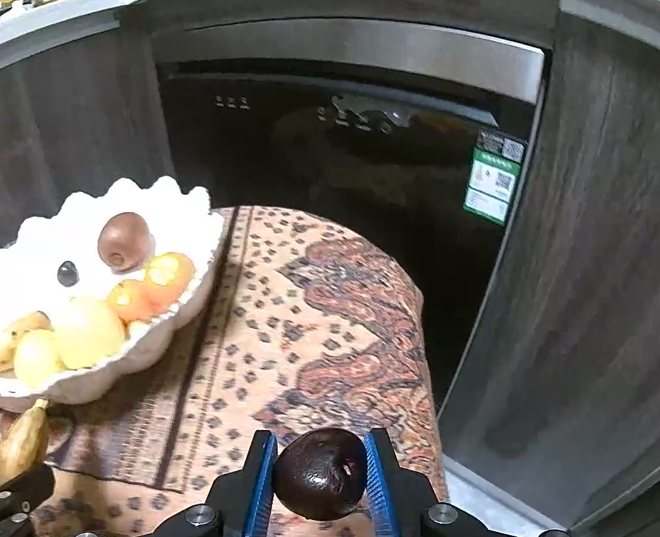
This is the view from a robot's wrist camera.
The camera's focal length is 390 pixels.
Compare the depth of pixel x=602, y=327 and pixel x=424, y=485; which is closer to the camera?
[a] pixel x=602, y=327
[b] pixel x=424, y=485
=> [b]
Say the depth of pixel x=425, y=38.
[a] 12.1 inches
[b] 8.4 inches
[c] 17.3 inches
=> [a]
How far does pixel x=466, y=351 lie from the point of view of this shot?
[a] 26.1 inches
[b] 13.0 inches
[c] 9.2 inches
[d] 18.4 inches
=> [d]
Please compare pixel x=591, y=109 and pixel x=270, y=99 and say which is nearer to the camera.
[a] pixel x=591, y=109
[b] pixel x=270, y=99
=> [a]
